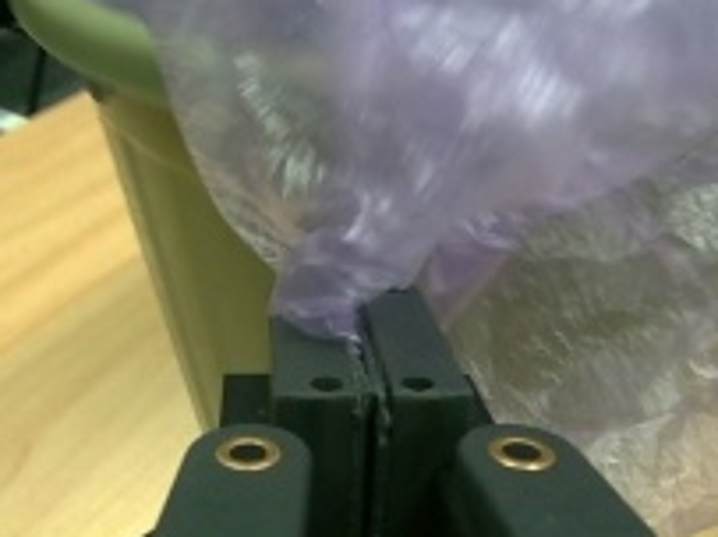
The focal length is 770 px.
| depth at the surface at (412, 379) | 8.5 cm |
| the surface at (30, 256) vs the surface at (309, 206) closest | the surface at (309, 206) |
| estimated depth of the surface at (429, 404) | 8.1 cm |
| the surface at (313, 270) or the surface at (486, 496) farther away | the surface at (313, 270) |
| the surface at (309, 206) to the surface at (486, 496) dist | 5.0 cm |
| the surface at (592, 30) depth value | 11.5 cm |
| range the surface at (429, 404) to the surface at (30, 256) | 37.8 cm |
